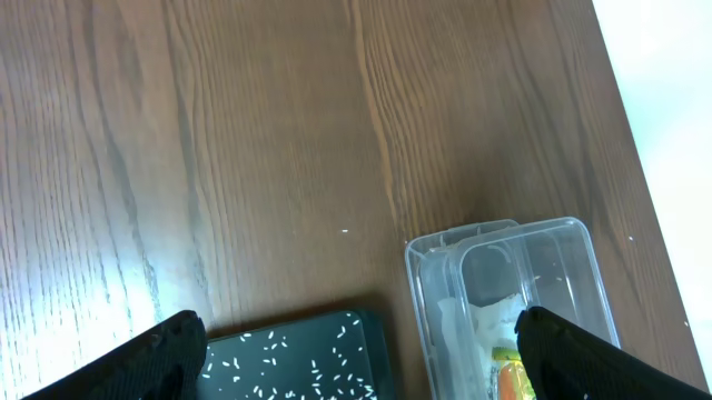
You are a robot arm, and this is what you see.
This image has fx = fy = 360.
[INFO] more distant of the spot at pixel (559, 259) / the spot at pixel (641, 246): the spot at pixel (641, 246)
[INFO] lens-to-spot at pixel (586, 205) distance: 18 inches
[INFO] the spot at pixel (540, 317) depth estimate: 3 inches
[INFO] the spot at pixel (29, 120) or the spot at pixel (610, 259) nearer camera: the spot at pixel (29, 120)
